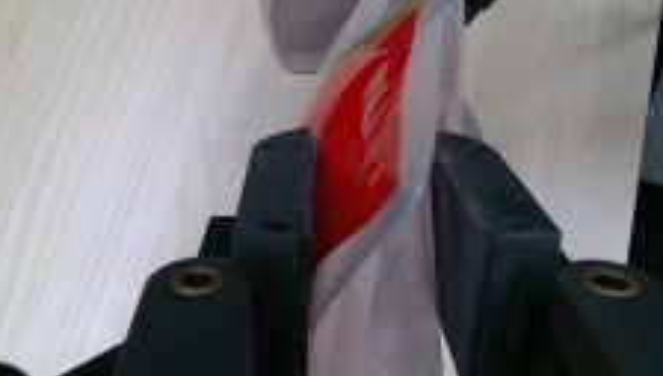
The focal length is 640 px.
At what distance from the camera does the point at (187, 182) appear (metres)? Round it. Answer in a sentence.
The distance between the lens and the point at (187, 182) is 0.40 m.
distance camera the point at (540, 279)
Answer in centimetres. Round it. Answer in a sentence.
The depth of the point at (540, 279) is 8 cm.
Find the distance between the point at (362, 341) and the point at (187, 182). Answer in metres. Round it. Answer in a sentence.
A string stretched from the point at (362, 341) to the point at (187, 182) would measure 0.31 m.
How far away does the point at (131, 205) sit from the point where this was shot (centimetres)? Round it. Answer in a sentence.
From the viewpoint of this photo, the point at (131, 205) is 39 cm away.
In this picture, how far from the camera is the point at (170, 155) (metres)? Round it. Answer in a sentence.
In this image, the depth of the point at (170, 155) is roughly 0.40 m.
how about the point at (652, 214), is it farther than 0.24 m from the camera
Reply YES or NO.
YES.
